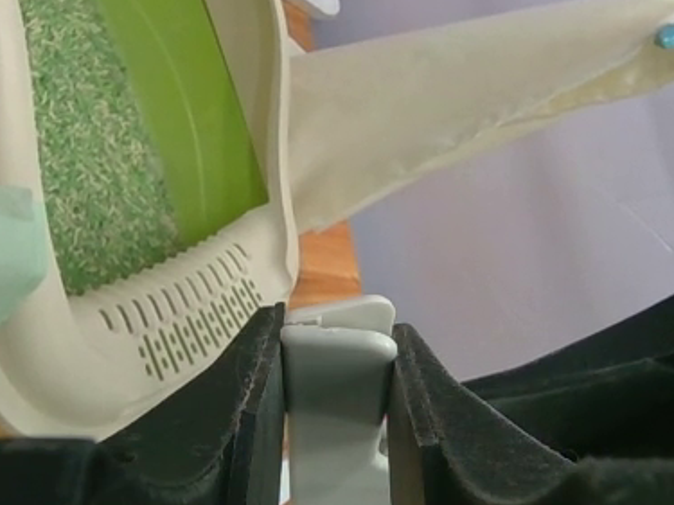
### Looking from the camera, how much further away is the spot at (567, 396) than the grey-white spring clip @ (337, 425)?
approximately 0.052 meters

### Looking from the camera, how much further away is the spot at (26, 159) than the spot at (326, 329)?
approximately 0.142 meters

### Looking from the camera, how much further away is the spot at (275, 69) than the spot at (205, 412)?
approximately 0.377 meters

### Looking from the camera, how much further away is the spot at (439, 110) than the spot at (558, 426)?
approximately 0.268 meters

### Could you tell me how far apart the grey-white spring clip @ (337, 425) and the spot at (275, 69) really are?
approximately 0.363 meters

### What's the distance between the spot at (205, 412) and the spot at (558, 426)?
approximately 0.146 meters

